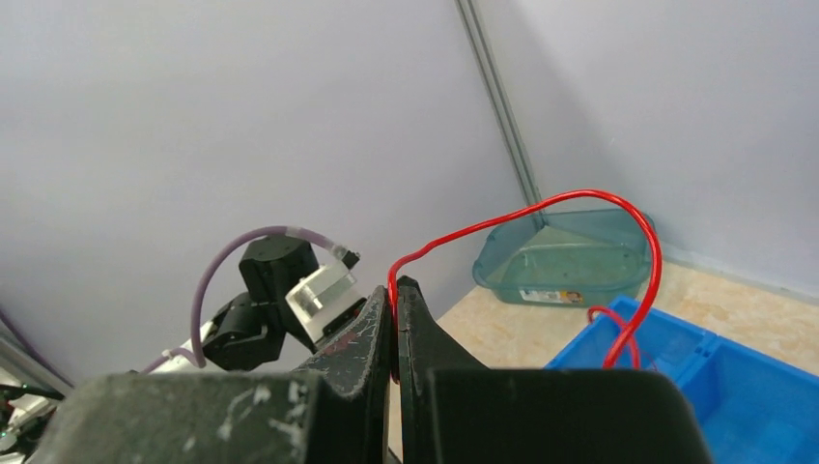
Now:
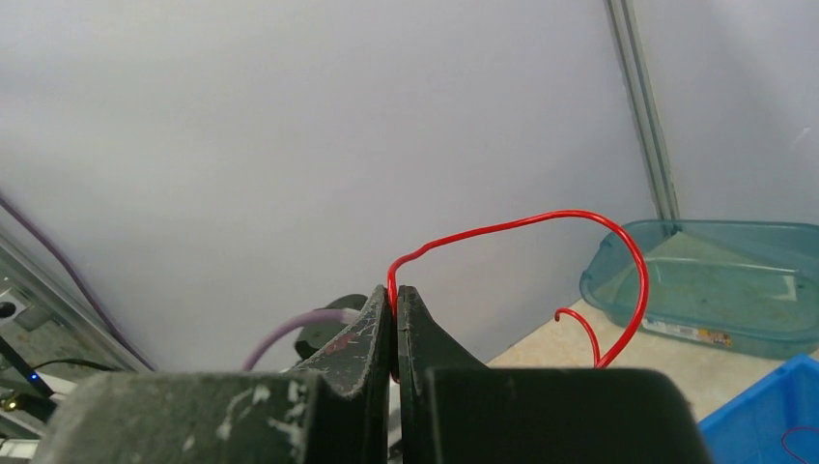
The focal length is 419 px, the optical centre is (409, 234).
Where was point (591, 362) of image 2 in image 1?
[486, 334]
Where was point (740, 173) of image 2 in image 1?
[580, 174]
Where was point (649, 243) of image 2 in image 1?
[525, 236]
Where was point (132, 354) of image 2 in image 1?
[51, 372]
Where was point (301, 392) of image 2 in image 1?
on the gripper
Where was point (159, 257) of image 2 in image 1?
[83, 270]
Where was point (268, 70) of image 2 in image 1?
[192, 94]
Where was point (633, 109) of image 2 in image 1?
[501, 128]
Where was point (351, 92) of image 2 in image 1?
[267, 114]
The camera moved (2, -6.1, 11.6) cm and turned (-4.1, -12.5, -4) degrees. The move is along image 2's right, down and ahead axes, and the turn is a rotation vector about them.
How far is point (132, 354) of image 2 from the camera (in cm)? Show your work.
Same point in image 1: (51, 372)
Lens distortion: small
Corrected for the turn = (51, 372) rotated by (4.1, 12.5, 4) degrees = (184, 304)
Disparity in x = 184 - 132 = 52 px
Pixels from centre = 184 - 409 = -225 px
Depth = (focal length * move right - pixels from centre * move ahead) / disparity = (419 * 2 - (-225) * 11.6) / 52 = (838 - (-2610)) / 52 = 3448 / 52 = 66.3 cm
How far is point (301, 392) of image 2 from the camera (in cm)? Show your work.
Same point in image 1: it moves with the camera, so can't triangulate
Depth ~ 3.2 cm
